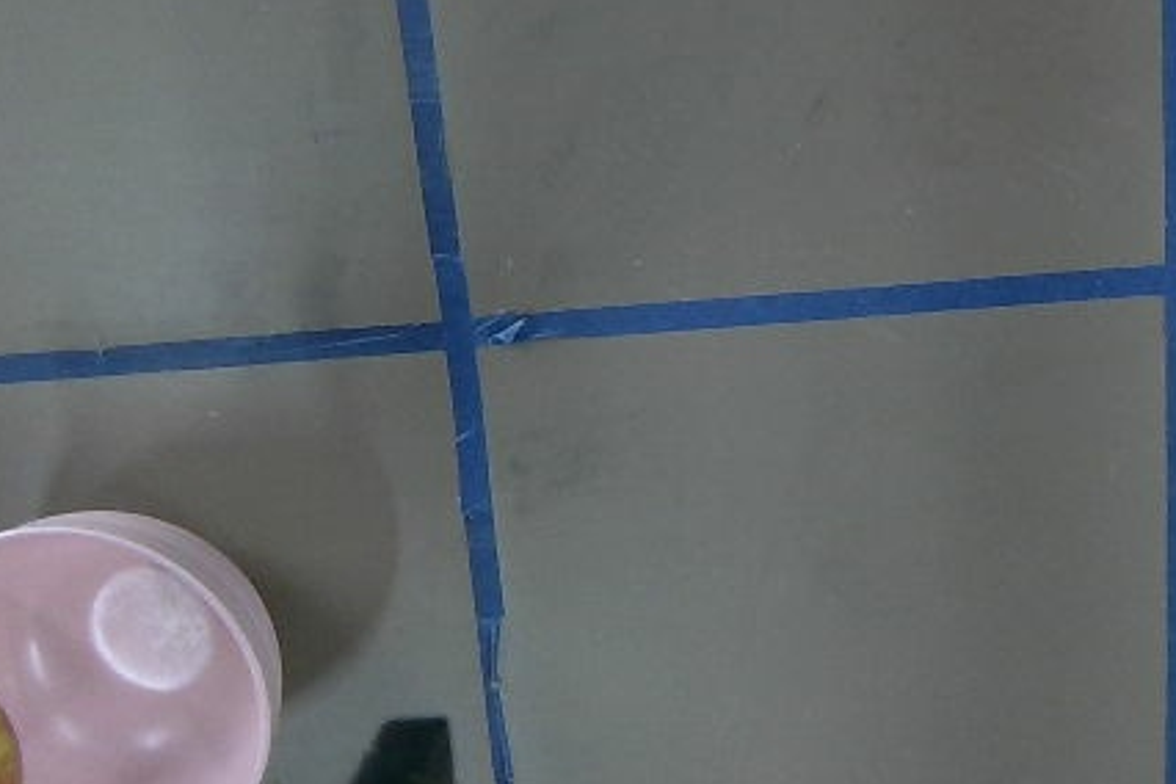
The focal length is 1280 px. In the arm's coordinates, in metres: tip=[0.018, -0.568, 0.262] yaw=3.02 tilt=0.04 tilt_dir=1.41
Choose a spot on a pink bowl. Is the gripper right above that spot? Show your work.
Pink bowl: at (117, 636)
Where the gripper would land: (784, 346)
Error right in the image ≈ -0.231 m
Error up in the image ≈ -0.097 m
Image right, in the arm's axes = (cos(yaw), sin(yaw)) = (cos(3.02), sin(3.02)) = (-0.993, 0.121)
Image up, in the arm's axes = (-sin(yaw), cos(yaw)) = (-0.121, -0.993)
Move = error right · image right + error up · image up = -0.231 · (-0.993, 0.121) + (-0.097) · (-0.121, -0.993) = (0.241, 0.068) m
Target = tip + move = (0.018, -0.568) + (0.241, 0.068) = (0.259, -0.500) m
Length of the move = √(0.241² + 0.068²) = 0.250 m
Lined up (within 0.02 m)? 0.250 ≥ 0.02, so no
